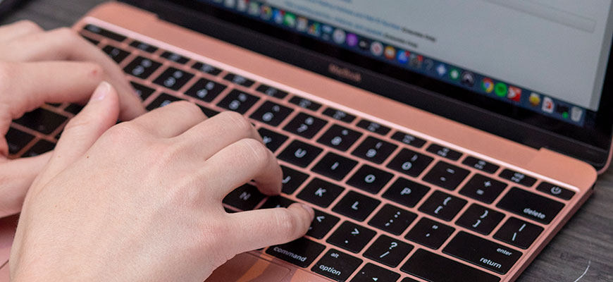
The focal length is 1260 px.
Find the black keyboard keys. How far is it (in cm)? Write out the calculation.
Location: (530, 205)
Edges: (501, 199), (558, 212)
Apparent span = √((558 − 501)² + (212 − 199)²) = 58 px
Actual span ≈ 2.4 cm
Distance from the camera = focal length × actual span / apparent span = 1260 × 2.4 / 58 = 52.1 cm
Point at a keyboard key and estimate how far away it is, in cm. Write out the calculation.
Location: (482, 252)
Edges: (449, 242), (516, 261)
Apparent span = √((516 − 449)² + (261 − 242)²) = 70 px
Actual span ≈ 2.8 cm
Distance from the camera = focal length × actual span / apparent span = 1260 × 2.8 / 70 = 50.4 cm
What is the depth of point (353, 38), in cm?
56.9
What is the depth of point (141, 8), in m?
0.626
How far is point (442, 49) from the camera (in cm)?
54.6
